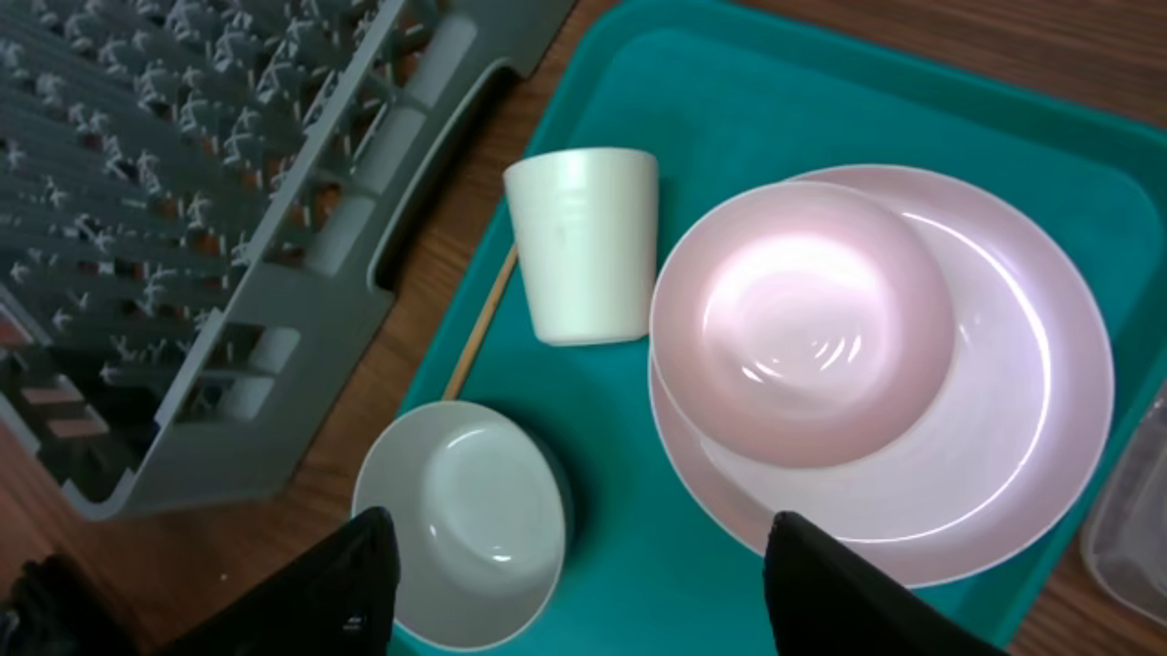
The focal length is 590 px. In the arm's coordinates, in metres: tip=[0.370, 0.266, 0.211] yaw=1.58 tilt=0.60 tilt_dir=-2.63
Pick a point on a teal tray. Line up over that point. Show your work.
Teal tray: pixel (706, 82)
Spot straight below the gripper: (701, 440)
Offset right in the picture ≈ -0.001 m
Offset up in the picture ≈ 0.184 m
Picture right, in the arm's axes = (cos(yaw), sin(yaw)) = (cos(1.58), sin(1.58)) = (-0.009, 1.000)
Picture up, in the arm's axes = (-sin(yaw), cos(yaw)) = (-1.000, -0.009)
Move = offset right * picture right + offset up * picture up = -0.001 * (-0.009, 1.000) + 0.184 * (-1.000, -0.009) = (-0.184, -0.003) m
New position = tip + move = (0.370, 0.266) + (-0.184, -0.003) = (0.186, 0.263) m
Length of the move = sqrt((-0.184)^2 + (-0.003)^2) = 0.184 m
Lined up before moving (within 0.02 m)? 0.184 >= 0.02, so no
